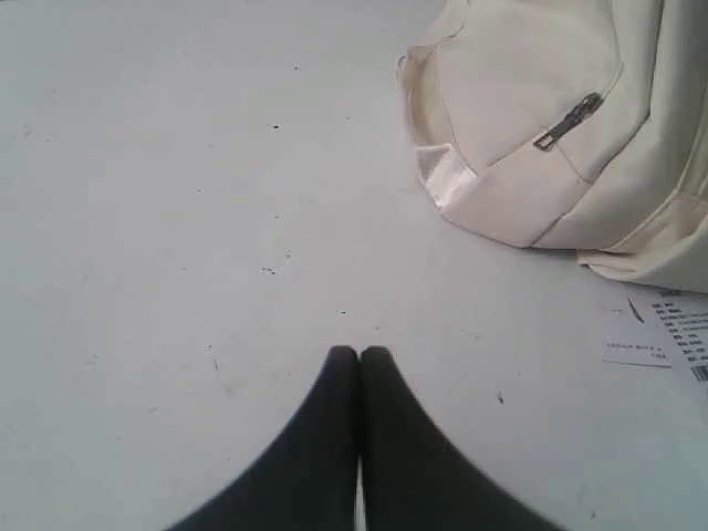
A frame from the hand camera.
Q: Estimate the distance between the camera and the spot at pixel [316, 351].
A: about 10.2 in
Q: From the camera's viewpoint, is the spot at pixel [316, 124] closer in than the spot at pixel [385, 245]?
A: no
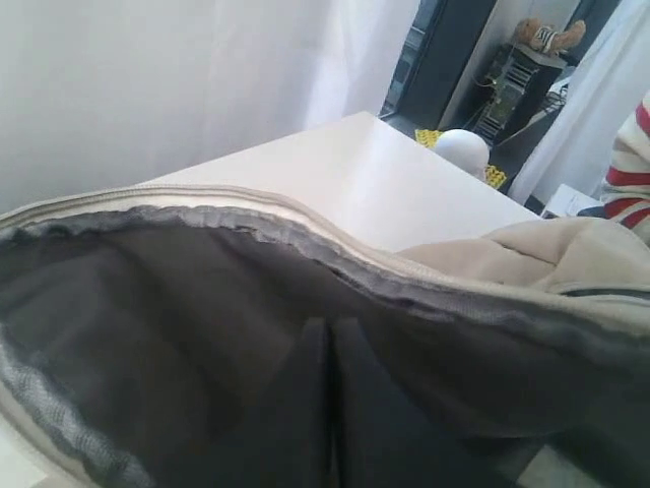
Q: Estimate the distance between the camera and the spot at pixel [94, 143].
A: about 18.1 in
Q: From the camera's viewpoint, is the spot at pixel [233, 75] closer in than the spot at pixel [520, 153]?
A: yes
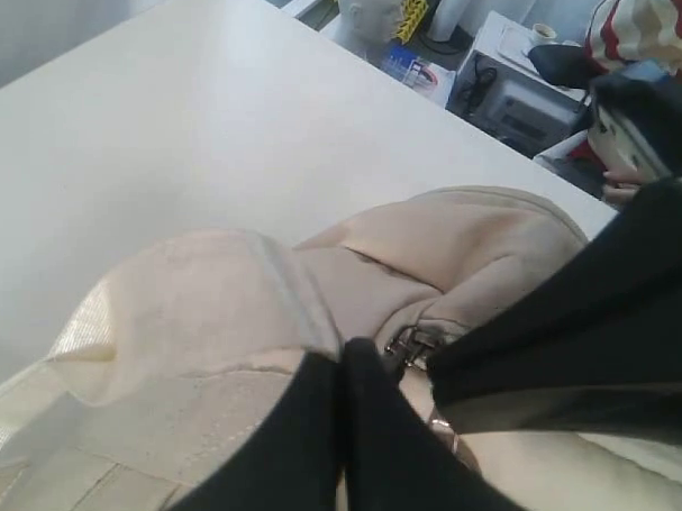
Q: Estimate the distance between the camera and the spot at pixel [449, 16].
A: about 75.9 in
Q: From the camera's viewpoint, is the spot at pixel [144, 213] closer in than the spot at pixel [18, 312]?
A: no
